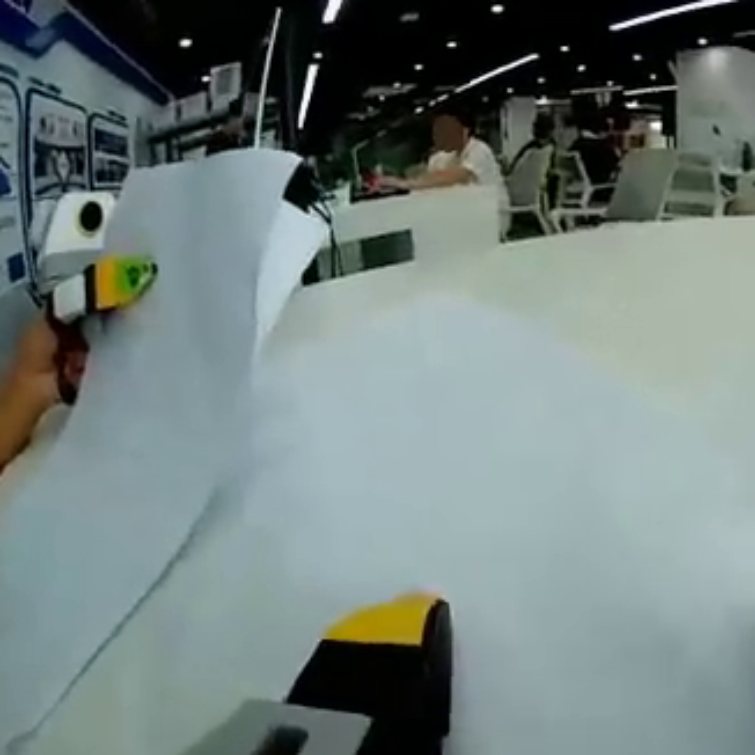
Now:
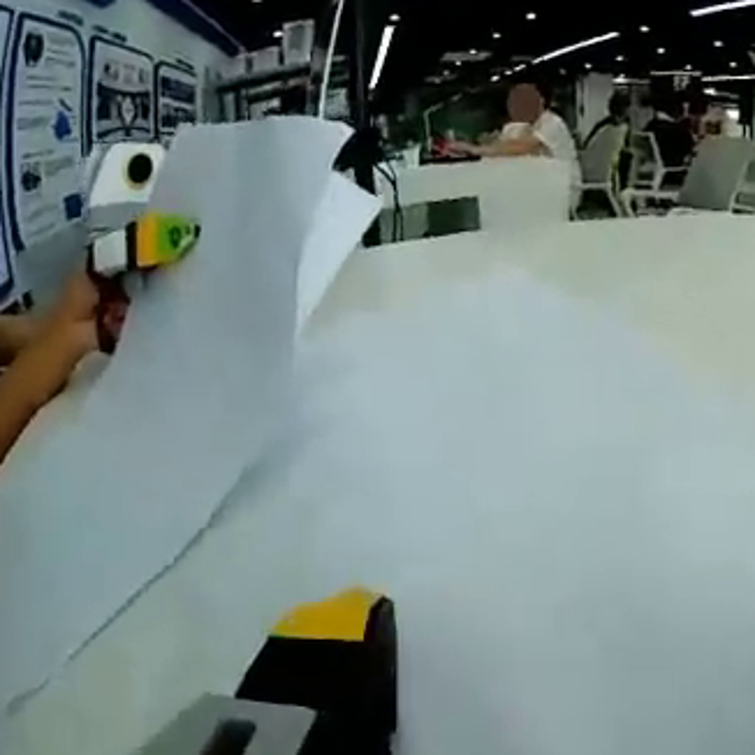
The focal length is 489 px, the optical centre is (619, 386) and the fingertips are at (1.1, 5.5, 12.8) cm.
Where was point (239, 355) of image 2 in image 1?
[198, 389]
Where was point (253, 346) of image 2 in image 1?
[211, 379]
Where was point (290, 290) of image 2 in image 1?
[248, 315]
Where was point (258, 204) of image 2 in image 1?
[211, 237]
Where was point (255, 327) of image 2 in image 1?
[213, 359]
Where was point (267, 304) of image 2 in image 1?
[223, 334]
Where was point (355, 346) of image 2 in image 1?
[300, 381]
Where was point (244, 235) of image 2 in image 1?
[198, 269]
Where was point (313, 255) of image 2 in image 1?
[269, 279]
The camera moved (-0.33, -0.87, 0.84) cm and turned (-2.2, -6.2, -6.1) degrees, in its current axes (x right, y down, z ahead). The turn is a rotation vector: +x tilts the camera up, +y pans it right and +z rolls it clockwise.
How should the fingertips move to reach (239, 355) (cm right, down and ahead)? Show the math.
Same point in image 1: (198, 389)
Lens distortion: too large to triangulate
Estimated depth ≈ 14.5 cm
Right of the camera ≈ -14.5 cm
Down from the camera ≈ -1.2 cm
Offset = (right, down, depth) - fingertips = (-14.5, -1.2, 14.5) - (1.1, 5.5, 12.8) = (-15.6, -6.7, 1.7) cm
Is that point where the fingertips would close? no
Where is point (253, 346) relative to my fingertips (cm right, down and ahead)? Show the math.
Same point in image 1: (211, 379)
Lens distortion: too large to triangulate
Estimated depth ≈ 14.8 cm
Right of the camera ≈ -14.0 cm
Down from the camera ≈ -1.5 cm
Offset = (right, down, depth) - fingertips = (-14.0, -1.5, 14.8) - (1.1, 5.5, 12.8) = (-15.1, -7.0, 2.0) cm
Is that point where the fingertips would close? no
